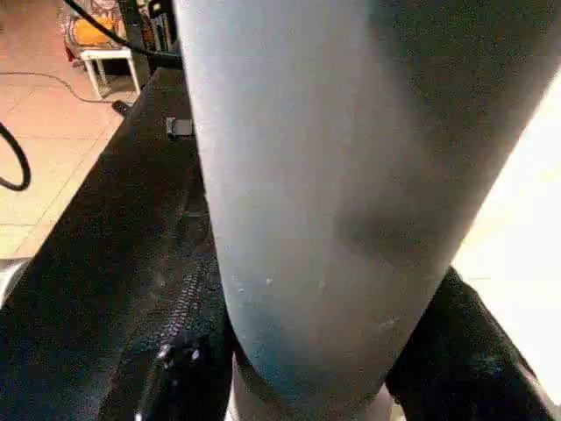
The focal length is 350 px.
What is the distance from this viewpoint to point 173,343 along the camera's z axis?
0.063m

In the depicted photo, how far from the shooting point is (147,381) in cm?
5.8

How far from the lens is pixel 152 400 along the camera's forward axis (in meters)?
0.056

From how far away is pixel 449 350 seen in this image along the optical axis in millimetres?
68

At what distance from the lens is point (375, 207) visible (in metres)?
0.048

